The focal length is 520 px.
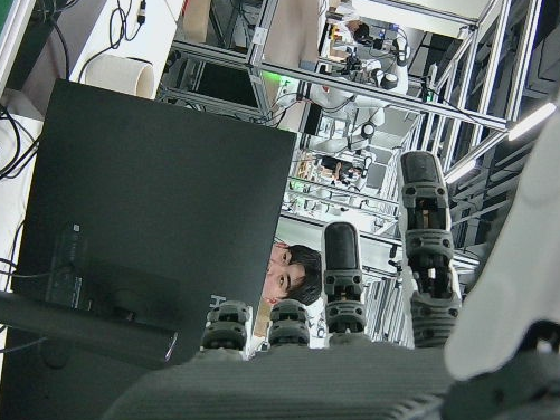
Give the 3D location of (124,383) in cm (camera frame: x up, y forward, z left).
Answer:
(-22.4, 67.7, 20.0)

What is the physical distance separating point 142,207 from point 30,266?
17.0 cm

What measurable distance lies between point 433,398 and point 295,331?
0.454 feet

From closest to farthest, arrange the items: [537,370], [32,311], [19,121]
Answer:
[537,370], [32,311], [19,121]

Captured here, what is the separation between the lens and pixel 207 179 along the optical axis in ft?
2.085

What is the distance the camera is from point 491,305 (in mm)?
77

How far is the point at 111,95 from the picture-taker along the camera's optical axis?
2.140ft

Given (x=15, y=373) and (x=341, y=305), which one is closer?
(x=341, y=305)

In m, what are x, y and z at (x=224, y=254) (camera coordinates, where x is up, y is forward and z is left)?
(-0.054, 0.639, 0.068)

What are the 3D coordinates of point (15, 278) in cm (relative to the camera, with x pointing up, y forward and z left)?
(-8.8, 68.0, 33.8)

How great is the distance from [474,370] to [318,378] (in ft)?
0.088

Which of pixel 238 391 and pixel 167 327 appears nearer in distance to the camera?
pixel 238 391

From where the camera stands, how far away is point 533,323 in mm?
70

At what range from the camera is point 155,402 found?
0.288ft

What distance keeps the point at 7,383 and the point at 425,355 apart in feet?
2.470

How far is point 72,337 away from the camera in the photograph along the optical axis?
58.4 cm

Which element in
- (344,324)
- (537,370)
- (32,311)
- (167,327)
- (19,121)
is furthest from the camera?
(19,121)

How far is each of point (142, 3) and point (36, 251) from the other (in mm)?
606

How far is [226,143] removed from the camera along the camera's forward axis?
629mm

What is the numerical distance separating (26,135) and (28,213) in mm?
155

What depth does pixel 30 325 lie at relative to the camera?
586 mm

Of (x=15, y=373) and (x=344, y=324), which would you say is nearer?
(x=344, y=324)

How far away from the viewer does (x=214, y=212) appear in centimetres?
63.7
